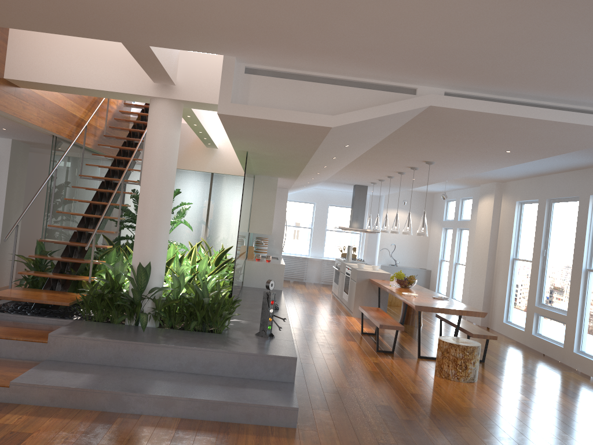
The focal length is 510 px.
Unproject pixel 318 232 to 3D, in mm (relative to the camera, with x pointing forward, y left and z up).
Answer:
(13876, -587, -258)

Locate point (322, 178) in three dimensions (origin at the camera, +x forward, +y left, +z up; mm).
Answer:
(9981, -501, 861)

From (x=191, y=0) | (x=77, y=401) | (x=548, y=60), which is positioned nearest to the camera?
(x=191, y=0)

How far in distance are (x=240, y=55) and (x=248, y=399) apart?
258cm

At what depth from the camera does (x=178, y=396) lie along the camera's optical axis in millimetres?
3767

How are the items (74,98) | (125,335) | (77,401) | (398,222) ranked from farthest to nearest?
(398,222) > (74,98) > (125,335) > (77,401)

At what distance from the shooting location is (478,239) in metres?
10.1

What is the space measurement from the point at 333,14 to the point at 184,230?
6.89 meters

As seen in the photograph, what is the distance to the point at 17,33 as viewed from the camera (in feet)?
16.0

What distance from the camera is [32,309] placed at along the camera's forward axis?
5.22m

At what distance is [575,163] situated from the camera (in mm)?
6735

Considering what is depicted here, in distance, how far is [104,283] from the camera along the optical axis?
529 centimetres

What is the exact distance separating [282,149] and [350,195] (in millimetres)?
8734

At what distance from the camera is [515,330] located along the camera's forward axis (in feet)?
27.9

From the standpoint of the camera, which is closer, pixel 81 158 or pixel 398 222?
pixel 81 158

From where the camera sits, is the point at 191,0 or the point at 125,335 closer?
the point at 191,0

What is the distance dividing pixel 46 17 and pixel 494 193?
324 inches

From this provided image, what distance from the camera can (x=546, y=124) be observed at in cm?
414

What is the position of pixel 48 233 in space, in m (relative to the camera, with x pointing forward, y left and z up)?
(6.53, 3.15, -0.14)

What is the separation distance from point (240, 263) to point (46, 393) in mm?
3601

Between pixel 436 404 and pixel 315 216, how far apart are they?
9370mm

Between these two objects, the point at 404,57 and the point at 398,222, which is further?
the point at 398,222

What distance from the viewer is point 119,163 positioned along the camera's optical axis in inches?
290
